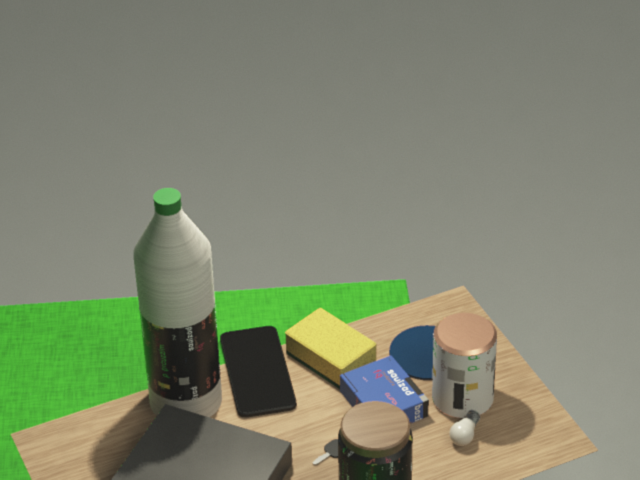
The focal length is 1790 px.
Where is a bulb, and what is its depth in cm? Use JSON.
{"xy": [464, 429], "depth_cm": 207.8}
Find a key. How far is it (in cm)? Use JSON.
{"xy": [329, 451], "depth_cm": 208.8}
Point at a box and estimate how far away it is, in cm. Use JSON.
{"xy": [385, 388], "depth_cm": 213.0}
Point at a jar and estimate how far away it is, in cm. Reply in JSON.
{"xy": [375, 443], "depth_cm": 190.5}
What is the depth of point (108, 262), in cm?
362.5
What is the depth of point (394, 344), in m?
2.23
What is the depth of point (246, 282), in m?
3.57
